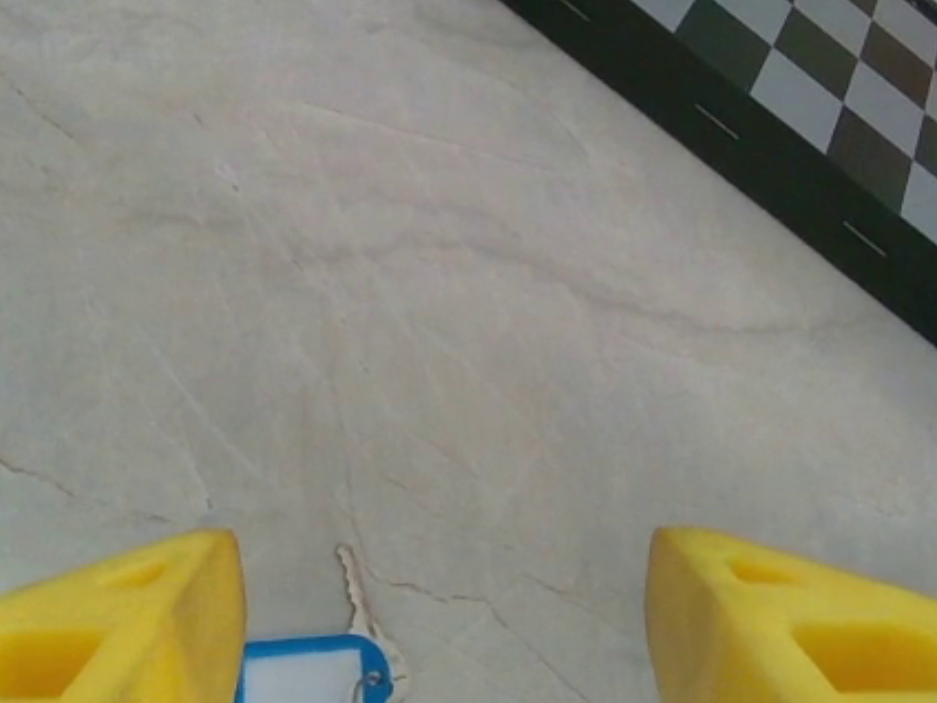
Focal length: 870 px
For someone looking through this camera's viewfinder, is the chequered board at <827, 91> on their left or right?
Right
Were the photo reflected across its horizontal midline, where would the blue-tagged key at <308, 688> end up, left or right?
Left
